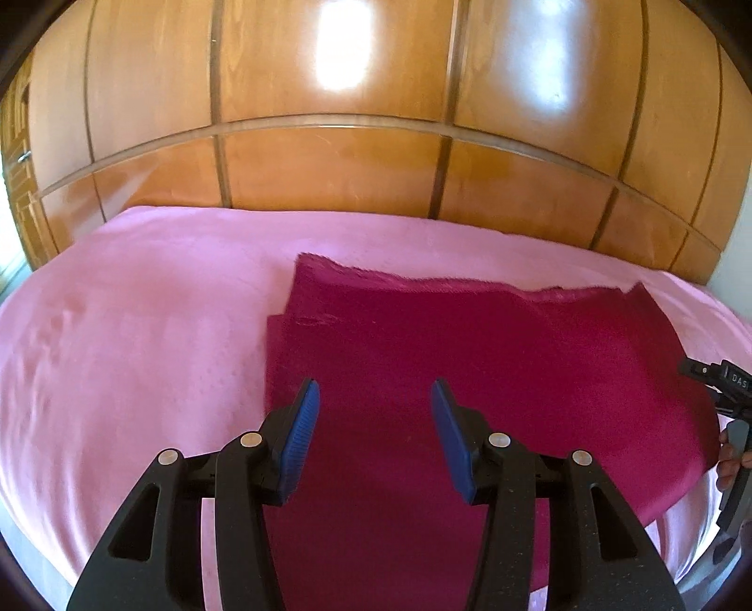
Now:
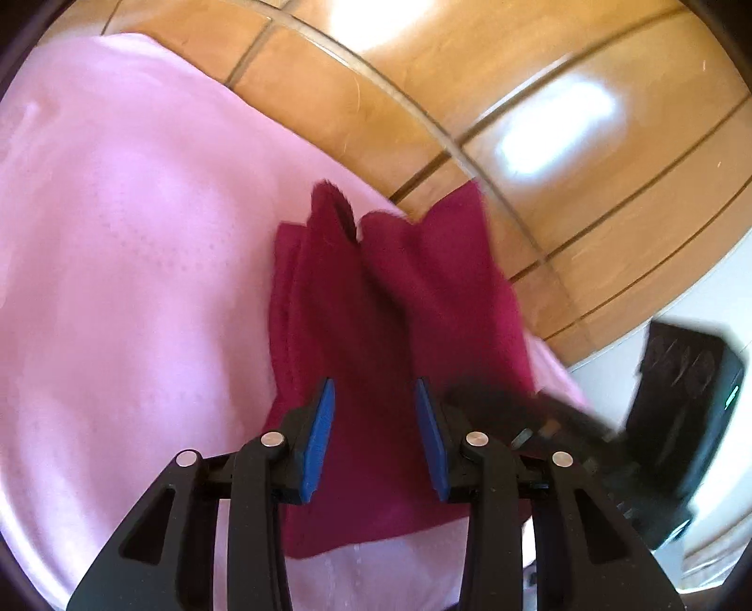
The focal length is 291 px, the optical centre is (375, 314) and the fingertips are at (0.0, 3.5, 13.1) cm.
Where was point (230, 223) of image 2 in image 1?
[222, 343]
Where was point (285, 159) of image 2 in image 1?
[289, 245]
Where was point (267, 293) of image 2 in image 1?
[258, 394]
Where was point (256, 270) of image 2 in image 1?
[249, 376]
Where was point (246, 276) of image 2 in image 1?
[239, 385]
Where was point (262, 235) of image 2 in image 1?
[254, 339]
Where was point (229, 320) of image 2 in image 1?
[232, 423]
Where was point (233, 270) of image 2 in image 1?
[227, 385]
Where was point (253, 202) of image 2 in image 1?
[247, 310]
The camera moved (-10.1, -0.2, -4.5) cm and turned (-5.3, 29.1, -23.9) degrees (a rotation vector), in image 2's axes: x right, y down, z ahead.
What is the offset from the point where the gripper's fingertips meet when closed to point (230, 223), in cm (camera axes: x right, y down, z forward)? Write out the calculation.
Match in image 1: (222, 343)
Lens distortion: large, but it mostly cancels out here
Corrected for the turn = (222, 343) rotated by (5.3, -29.1, 23.9) degrees = (-57, 177)
Parallax in x = -57 − 230 = -287 px
Pixels from centre = -57 − 375 = -432 px
Depth = (focal length × move right − pixels from centre × move ahead) / parallax = (291 × (-10.1) − (-432) × (-4.5)) / (-287) = (-2939.1 − 1944) / (-287) = -4883.1 / (-287) = 17.0 cm
Right of the camera ≈ -9.7 cm
Down from the camera ≈ -6.0 cm
From the fingertips = (right, down, depth) − fingertips = (-9.7, -6.0, 17.0) − (0.0, 3.5, 13.1) = (-9.7, -9.5, 3.9) cm
Between the fingers? no
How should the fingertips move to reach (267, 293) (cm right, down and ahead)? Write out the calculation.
Match in image 1: (258, 394)
Lens distortion: small
Corrected for the turn = (258, 394) rotated by (5.3, -29.1, 23.9) degrees = (-9, 278)
Parallax in x = -9 − 267 = -276 px
Pixels from centre = -9 − 375 = -384 px
Depth = (focal length × move right − pixels from centre × move ahead) / parallax = (291 × (-10.1) − (-384) × (-4.5)) / (-276) = (-2939.1 − 1728) / (-276) = -4667.1 / (-276) = 16.9 cm
Right of the camera ≈ -6.6 cm
Down from the camera ≈ -1.2 cm
From the fingertips = (right, down, depth) − fingertips = (-6.6, -1.2, 16.9) − (0.0, 3.5, 13.1) = (-6.6, -4.7, 3.8) cm
Between the fingers? no
